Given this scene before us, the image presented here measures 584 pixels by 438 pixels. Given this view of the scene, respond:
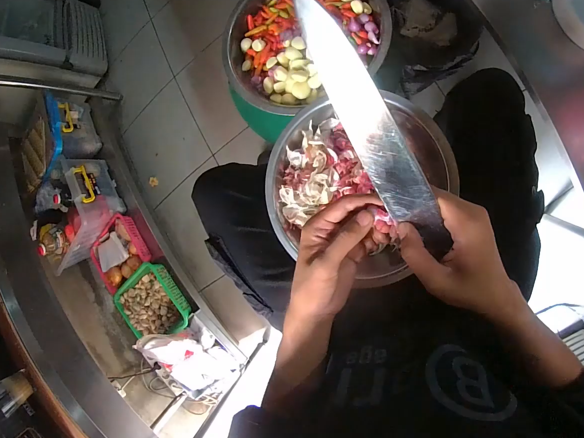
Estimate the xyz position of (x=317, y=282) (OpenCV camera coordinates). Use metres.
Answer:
(0.023, 0.062, 0.298)

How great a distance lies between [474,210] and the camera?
22.6cm

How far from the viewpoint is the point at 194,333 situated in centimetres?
107.2

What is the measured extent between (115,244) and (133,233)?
0.092m

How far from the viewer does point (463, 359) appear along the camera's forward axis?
0.266m

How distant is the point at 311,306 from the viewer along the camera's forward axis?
0.309 metres

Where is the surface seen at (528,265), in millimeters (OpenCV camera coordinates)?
(344, 75, 352)

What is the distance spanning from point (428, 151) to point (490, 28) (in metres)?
0.419

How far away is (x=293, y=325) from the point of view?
32.9 cm

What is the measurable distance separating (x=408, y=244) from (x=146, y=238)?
3.549 ft

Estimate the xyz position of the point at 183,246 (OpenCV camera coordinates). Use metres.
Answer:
(-0.489, 0.121, 1.312)

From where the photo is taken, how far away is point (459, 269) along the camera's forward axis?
0.233 meters

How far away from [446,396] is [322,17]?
31.3 cm

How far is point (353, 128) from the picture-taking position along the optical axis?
217mm

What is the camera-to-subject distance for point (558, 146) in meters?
0.499

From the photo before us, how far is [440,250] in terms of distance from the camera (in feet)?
0.898
